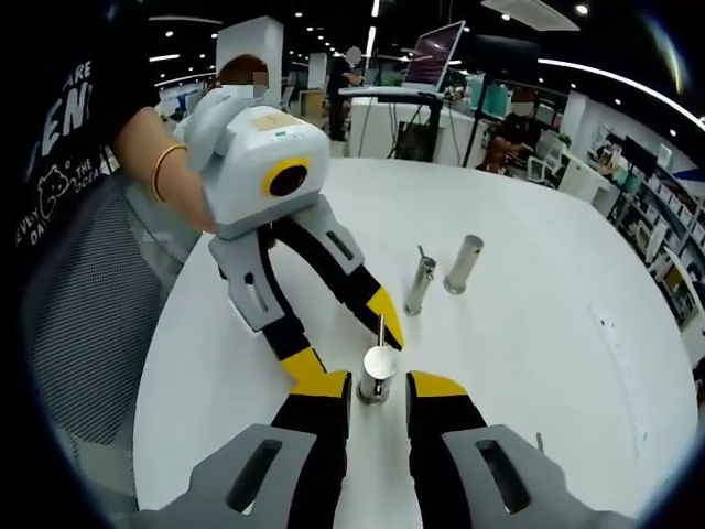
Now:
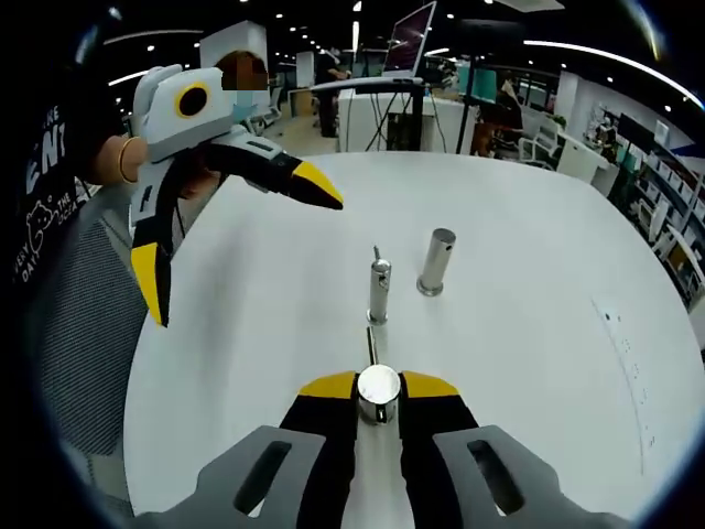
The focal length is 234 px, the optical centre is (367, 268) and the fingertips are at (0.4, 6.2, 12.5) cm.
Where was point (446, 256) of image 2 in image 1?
[473, 259]
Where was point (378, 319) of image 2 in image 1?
[413, 309]
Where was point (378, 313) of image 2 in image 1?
[415, 304]
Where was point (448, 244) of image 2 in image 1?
[478, 248]
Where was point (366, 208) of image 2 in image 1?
[383, 214]
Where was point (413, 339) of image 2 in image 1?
[437, 334]
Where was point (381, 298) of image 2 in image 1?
[422, 290]
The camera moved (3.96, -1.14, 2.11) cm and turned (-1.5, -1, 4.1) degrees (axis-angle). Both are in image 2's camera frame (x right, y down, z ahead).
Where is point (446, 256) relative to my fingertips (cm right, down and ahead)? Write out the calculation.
Match in image 1: (473, 259)
Lens distortion: too large to triangulate
Estimated depth: about 18.3 cm
Right of the camera: about 6.5 cm
Down from the camera: about -1.0 cm
From the fingertips = (right, down, depth) - fingertips = (6.5, -1.0, 18.3) - (0.4, 6.2, 12.5) = (6.1, -7.2, 5.8) cm
Is that point where the fingertips would close? no
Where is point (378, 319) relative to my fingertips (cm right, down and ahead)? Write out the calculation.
Match in image 1: (413, 309)
Lens distortion: small
With the camera's turn undone = (413, 309) rotated by (1.5, 1, -4.1) degrees = (420, 299)
Shift in x = 420 - 378 = 42 px
Pixels from centre = 420 - 367 = 53 px
Depth = (focal length * move right - pixels from centre * move ahead) / shift = (234 * 3.96 - 53 * 2.11) / 42 = (926.64 - 111.83) / 42 = 814.81 / 42 = 19.4 cm
Right of the camera = (x - centre x) * depth / focal length = (378 - 367) * 19.4 / 234 = 0.9 cm
Down from the camera = (y - centre y) * depth / focal length = (319 - 268) * 19.4 / 234 = 4.2 cm
From the fingertips = (right, down, depth) - fingertips = (0.9, 4.2, 19.4) - (0.4, 6.2, 12.5) = (0.5, -2.0, 6.9) cm
Is that point where the fingertips would close? no
